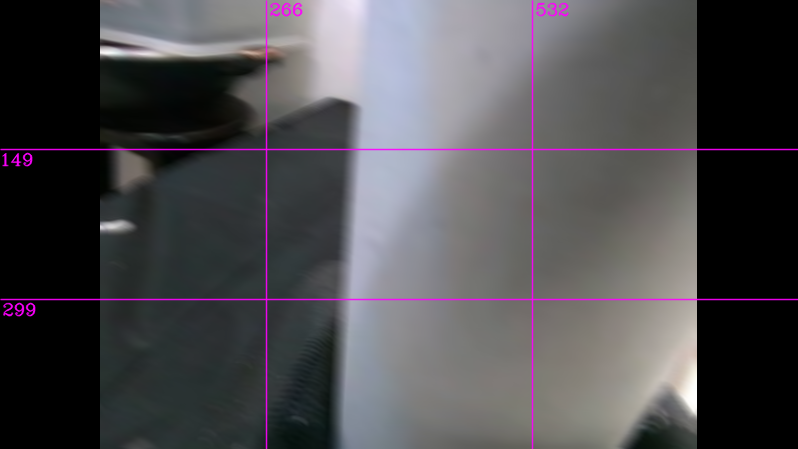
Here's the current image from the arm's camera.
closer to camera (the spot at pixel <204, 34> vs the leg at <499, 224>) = the leg at <499, 224>
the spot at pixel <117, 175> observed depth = 82.6 centimetres
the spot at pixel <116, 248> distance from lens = 34.1 centimetres
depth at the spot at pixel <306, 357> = 6.3 centimetres
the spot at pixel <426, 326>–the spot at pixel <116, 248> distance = 36.4 centimetres
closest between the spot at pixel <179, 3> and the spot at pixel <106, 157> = the spot at pixel <179, 3>
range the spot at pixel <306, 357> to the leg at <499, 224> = 3.4 centimetres
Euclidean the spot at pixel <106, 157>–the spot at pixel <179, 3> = 37.0 centimetres
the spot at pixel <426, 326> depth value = 5.7 centimetres
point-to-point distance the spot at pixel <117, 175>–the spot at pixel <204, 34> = 36.8 centimetres
